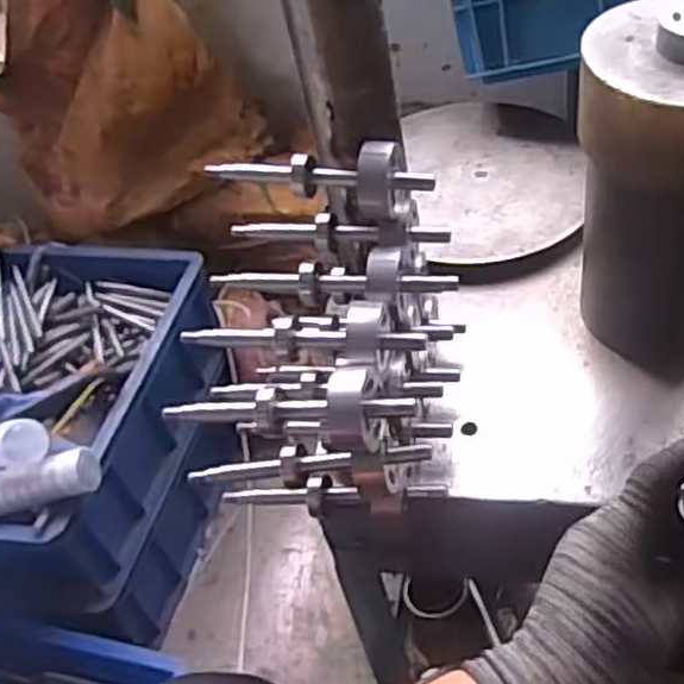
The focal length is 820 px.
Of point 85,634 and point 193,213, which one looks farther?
point 193,213

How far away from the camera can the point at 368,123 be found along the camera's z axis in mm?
578

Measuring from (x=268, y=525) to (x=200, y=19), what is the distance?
2.394 ft

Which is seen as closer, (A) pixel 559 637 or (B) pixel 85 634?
(A) pixel 559 637

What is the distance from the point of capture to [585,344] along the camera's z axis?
26.87 inches

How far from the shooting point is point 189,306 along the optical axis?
107.6 cm

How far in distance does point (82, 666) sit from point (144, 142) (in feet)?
2.180

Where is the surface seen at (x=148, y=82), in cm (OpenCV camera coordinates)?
(-24.5, -34.5, 114.6)

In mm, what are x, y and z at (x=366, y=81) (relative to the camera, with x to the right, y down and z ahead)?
(20, -178, 559)

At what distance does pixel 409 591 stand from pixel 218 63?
78.5 centimetres

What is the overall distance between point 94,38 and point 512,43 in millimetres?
578

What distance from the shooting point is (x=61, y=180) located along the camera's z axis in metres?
1.226

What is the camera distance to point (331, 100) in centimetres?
56.2

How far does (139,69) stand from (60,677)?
0.733 m

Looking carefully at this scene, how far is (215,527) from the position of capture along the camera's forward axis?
116.7 cm

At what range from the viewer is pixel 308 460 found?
567 mm

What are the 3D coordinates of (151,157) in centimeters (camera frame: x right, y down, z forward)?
(-25.4, -26.0, 121.6)

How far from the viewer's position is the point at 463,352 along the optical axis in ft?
2.323

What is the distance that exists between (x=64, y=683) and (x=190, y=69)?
0.774m

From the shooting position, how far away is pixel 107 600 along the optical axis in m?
0.968

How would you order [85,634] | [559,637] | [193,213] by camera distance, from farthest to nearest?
[193,213] → [85,634] → [559,637]

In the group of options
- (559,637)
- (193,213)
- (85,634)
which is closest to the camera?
(559,637)
